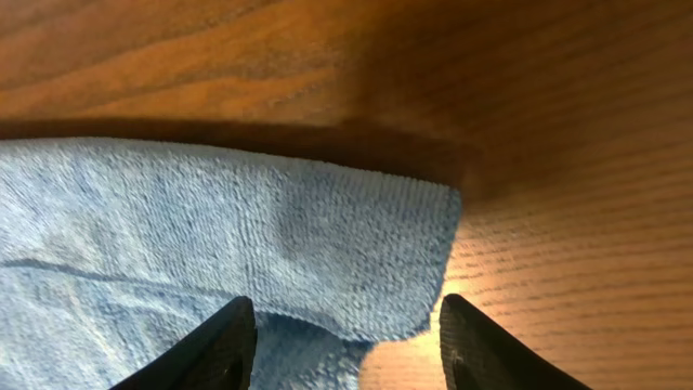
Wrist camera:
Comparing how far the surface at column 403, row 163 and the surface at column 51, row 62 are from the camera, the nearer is the surface at column 403, row 163.
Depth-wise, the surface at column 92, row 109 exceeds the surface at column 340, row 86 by 29 mm.
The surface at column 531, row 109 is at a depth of 95 mm.
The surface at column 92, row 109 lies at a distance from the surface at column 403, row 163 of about 122 mm.
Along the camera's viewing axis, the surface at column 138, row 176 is 120 mm out.
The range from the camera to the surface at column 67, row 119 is 141 mm.
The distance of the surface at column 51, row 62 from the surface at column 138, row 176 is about 62 mm.
